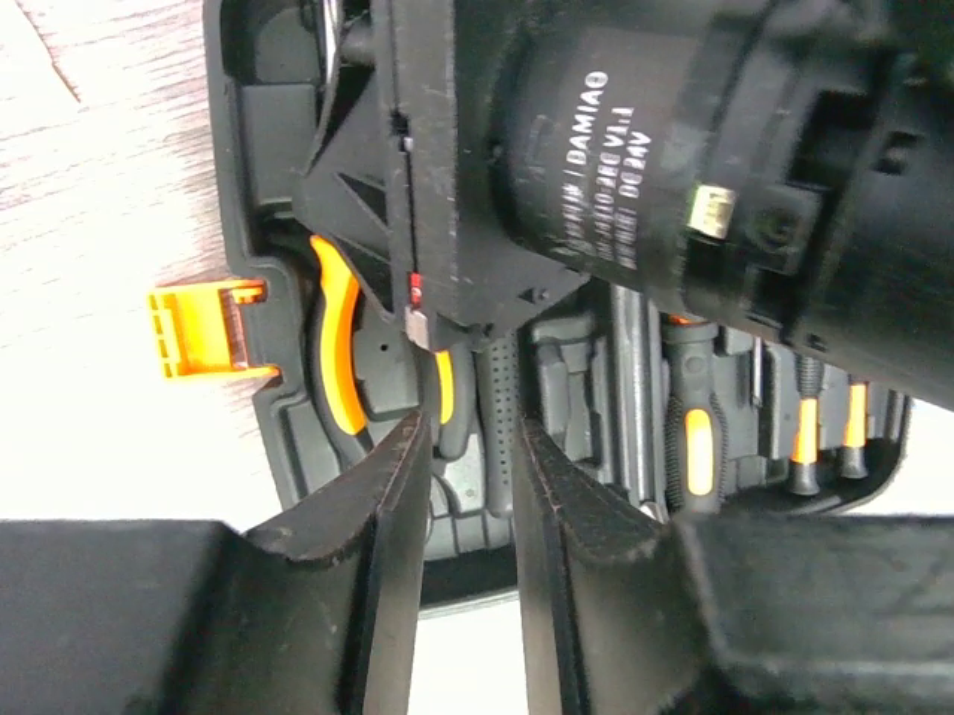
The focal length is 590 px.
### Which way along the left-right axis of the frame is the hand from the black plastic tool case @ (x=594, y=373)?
left

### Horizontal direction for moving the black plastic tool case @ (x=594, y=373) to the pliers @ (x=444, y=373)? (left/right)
left

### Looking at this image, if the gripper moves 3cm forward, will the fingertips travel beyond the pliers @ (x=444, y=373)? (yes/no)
no

